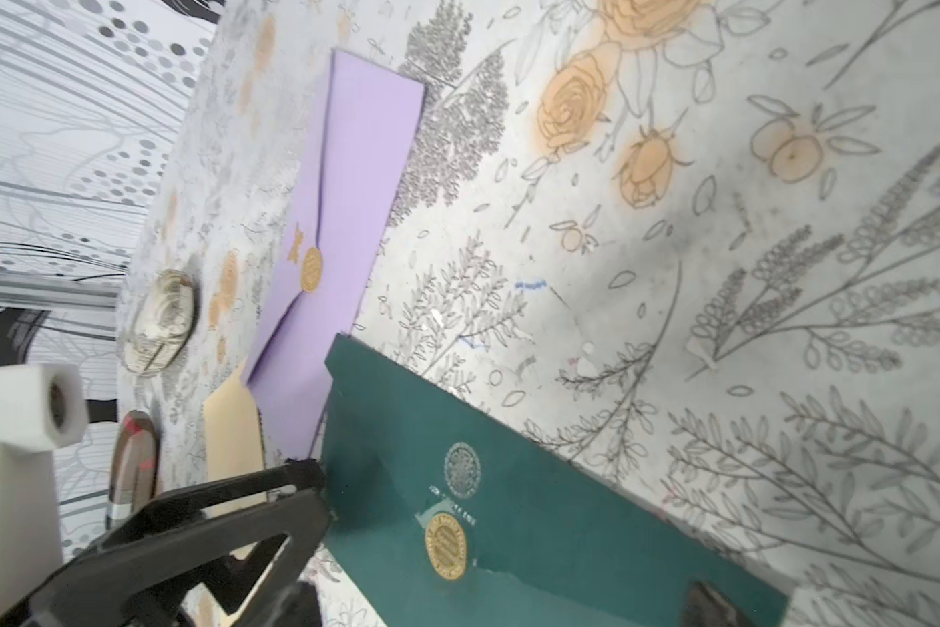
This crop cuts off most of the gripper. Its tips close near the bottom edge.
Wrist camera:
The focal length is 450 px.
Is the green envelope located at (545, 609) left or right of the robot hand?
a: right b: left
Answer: a
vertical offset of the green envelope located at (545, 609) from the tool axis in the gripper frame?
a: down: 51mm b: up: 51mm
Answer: a
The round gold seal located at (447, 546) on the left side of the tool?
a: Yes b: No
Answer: a
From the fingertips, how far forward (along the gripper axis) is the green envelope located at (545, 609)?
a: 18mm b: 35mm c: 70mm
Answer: b
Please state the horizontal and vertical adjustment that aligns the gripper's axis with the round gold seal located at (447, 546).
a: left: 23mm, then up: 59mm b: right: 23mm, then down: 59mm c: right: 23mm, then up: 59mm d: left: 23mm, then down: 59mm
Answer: d
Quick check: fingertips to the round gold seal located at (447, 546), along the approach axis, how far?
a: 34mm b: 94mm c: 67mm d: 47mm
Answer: c
